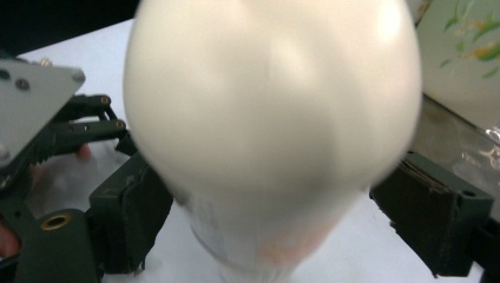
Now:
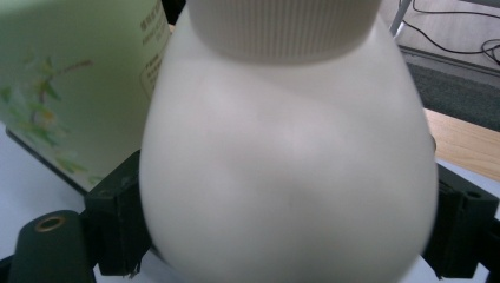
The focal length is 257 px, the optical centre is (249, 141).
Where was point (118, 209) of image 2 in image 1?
on the gripper
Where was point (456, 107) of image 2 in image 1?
out of view
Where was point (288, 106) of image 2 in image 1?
out of view
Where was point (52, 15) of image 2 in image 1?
out of view
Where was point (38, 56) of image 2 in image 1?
out of view
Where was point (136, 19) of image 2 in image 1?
out of view
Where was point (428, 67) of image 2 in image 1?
out of view
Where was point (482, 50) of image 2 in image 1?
out of view
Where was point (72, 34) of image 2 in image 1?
out of view
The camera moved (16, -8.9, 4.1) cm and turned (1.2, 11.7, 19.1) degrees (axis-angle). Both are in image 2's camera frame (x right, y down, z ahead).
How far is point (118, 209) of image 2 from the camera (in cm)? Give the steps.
In image 1: it moves with the camera, so can't triangulate
Estimated depth ≈ 6.5 cm
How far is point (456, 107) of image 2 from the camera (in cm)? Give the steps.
In image 1: out of view, so can't triangulate
Estimated depth ≈ 107.9 cm
